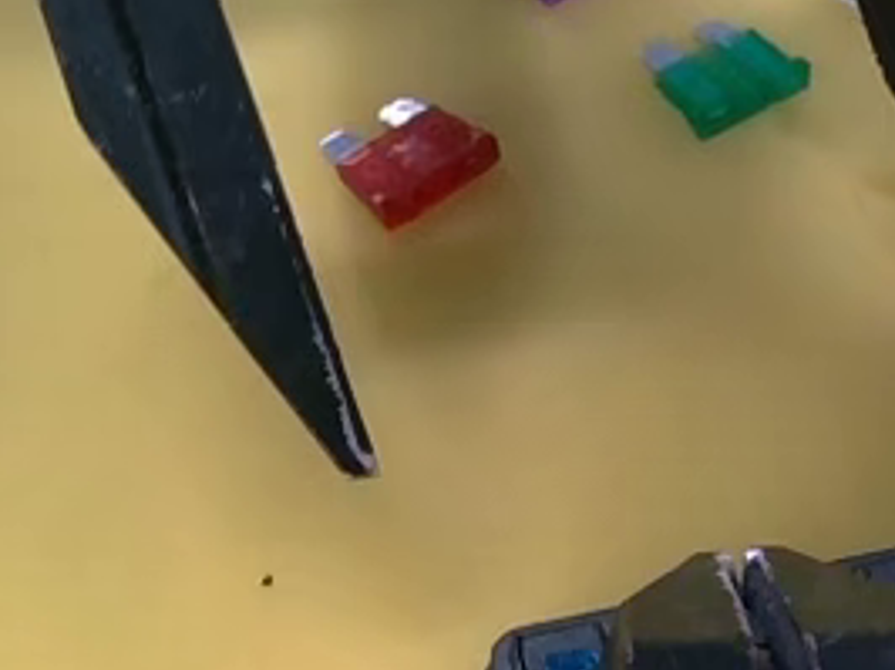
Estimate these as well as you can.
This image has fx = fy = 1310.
The red fuse at x=428, y=153: how wide?
Answer:
1.8 cm
Distance, the green fuse at x=735, y=75 to the red fuse at x=428, y=153?
Answer:
4.5 cm
What is the distance between the camera and the green fuse at x=735, y=75?
Answer:
18.4 cm
